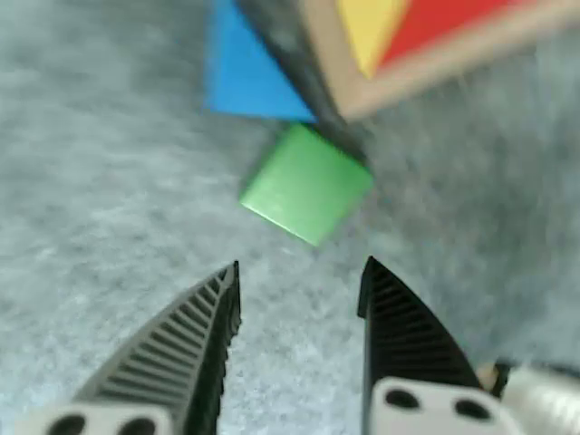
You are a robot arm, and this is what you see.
Tell me the distance from the viewpoint to the blue triangle @ (246, 76). Use cm.
Answer:
13.1 centimetres.
Say how far the blue triangle @ (246, 76) is from the green square @ (307, 184). Use cm.
Answer:
4.6 centimetres.
is the camera less than 7 centimetres away from the spot at (37, 32)
Answer:
Nope.
Which of the spot at (550, 149) and the spot at (504, 46) is at the front, depth-wise?
Answer:
The spot at (504, 46).
If you measured straight from the spot at (504, 46) to the spot at (199, 198) with a ruler, what would you get? Use cm.
Answer:
11.6 centimetres.
